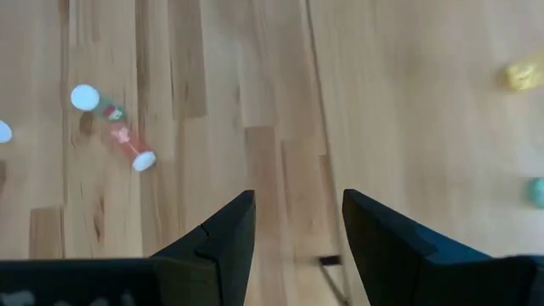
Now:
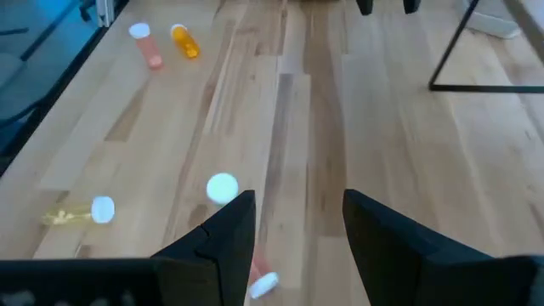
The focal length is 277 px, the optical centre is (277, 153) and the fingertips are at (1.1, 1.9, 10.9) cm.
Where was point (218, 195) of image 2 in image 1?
[82, 104]
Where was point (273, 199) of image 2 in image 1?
[145, 96]
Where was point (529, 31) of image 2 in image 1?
out of view
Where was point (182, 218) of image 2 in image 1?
[73, 125]
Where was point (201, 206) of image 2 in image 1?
[85, 114]
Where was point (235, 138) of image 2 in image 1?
[102, 46]
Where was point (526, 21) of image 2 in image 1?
out of view
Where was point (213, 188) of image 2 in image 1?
[78, 99]
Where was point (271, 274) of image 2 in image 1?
[146, 154]
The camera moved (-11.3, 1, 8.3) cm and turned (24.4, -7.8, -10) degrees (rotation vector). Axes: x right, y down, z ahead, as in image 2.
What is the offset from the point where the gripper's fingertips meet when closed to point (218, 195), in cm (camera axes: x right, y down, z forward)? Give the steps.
Match in image 1: (82, 104)
Lens distortion: small
With the camera's turn undone = (82, 104) rotated by (-24.4, 7.8, 10) degrees = (135, 195)
Disparity in x = 135 - 218 = -83 px
Pixels from centre = 135 - 277 = -142 px
Depth = (focal length * move right - pixels from centre * move ahead) / disparity = (277 * (-11.3) - (-142) * 8.3) / (-83) = (-3130.1 - (-1178.6)) / (-83) = -1951.5 / (-83) = 23.5 cm
Right of the camera = (x - centre x) * depth / focal length = (218 - 277) * 23.5 / 277 = -5.0 cm
Down from the camera = (y - centre y) * depth / focal length = (195 - 153) * 23.5 / 277 = 3.6 cm
From the fingertips = (right, down, depth) - fingertips = (-5.0, 3.6, 23.5) - (1.1, 1.9, 10.9) = (-6.1, 1.7, 12.6) cm
Would closing now pinch that exact spot? no
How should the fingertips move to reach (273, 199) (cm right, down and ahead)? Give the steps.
Match in image 1: (145, 96)
Lens distortion: small
With the camera's turn undone = (145, 96) rotated by (-24.4, 7.8, 10) degrees = (191, 197)
Disparity in x = 191 - 273 = -82 px
Pixels from centre = 191 - 277 = -86 px
Depth = (focal length * move right - pixels from centre * move ahead) / disparity = (277 * (-11.3) - (-86) * 8.3) / (-82) = (-3130.1 - (-713.8)) / (-82) = -2416.3 / (-82) = 29.5 cm
Right of the camera = (x - centre x) * depth / focal length = (273 - 277) * 29.5 / 277 = -0.4 cm
Down from the camera = (y - centre y) * depth / focal length = (199 - 153) * 29.5 / 277 = 4.9 cm
From the fingertips = (right, down, depth) - fingertips = (-0.4, 4.9, 29.5) - (1.1, 1.9, 10.9) = (-1.5, 3.0, 18.6) cm
Would closing now pinch that exact spot? no
